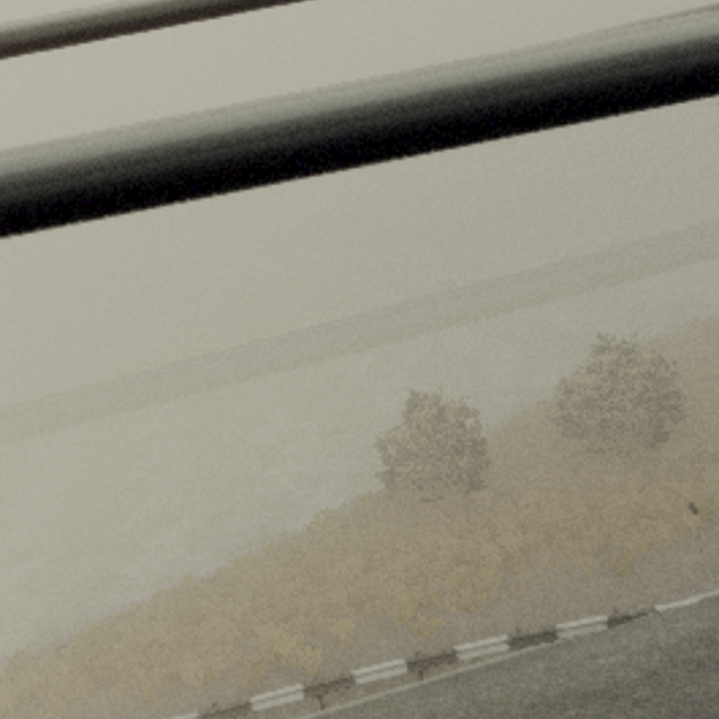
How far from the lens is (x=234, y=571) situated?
75.2 feet

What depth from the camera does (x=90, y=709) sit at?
18.8 meters

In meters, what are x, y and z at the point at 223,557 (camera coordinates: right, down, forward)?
(-4.12, 5.68, 25.58)

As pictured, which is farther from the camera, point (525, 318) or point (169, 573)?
point (525, 318)

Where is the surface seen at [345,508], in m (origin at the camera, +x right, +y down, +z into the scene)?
(-0.64, 4.42, 27.19)

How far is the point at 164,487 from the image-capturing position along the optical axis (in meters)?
32.6

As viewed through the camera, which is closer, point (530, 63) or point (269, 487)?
point (530, 63)

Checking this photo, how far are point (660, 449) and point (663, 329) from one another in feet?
45.6

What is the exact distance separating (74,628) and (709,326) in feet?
84.3

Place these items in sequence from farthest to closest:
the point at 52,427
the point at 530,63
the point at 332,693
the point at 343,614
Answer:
the point at 52,427 > the point at 343,614 > the point at 332,693 > the point at 530,63

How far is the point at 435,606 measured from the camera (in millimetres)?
20566

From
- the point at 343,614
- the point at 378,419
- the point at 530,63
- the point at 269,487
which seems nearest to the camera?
the point at 530,63

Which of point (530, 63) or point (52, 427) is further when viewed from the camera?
point (52, 427)

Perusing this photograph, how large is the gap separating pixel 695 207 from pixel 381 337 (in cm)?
3217

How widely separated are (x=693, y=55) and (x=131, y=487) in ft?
112

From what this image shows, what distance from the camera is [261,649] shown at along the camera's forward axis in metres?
19.4

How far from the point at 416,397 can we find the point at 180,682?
9.91 meters

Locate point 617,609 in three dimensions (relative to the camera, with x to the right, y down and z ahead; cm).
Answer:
(496, 493, 1935)

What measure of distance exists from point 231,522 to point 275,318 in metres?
33.3
